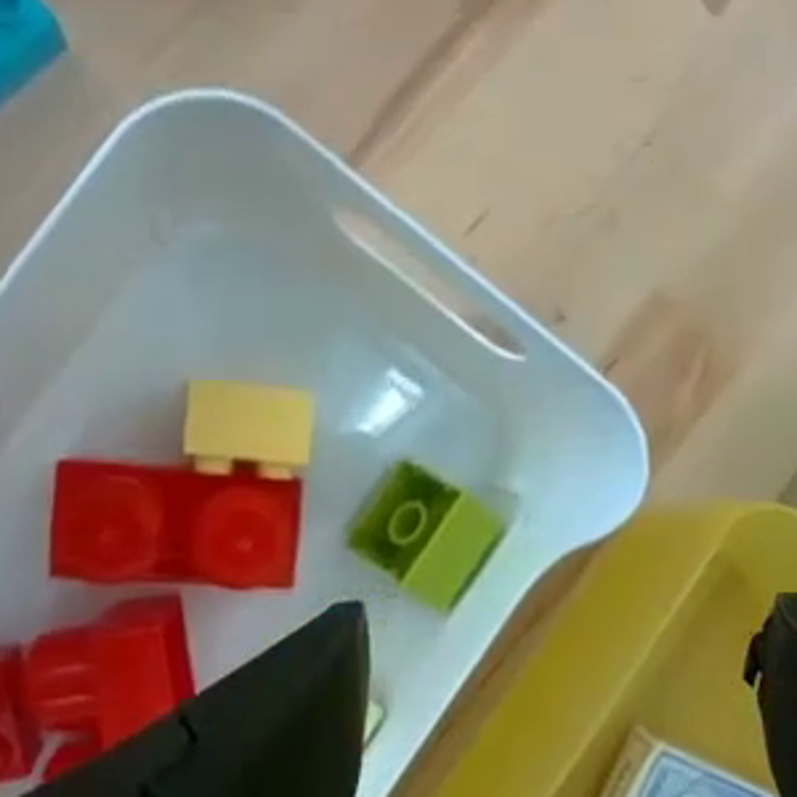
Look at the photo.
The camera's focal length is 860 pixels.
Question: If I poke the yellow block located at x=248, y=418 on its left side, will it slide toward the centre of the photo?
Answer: yes

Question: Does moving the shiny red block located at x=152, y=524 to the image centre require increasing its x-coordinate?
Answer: yes

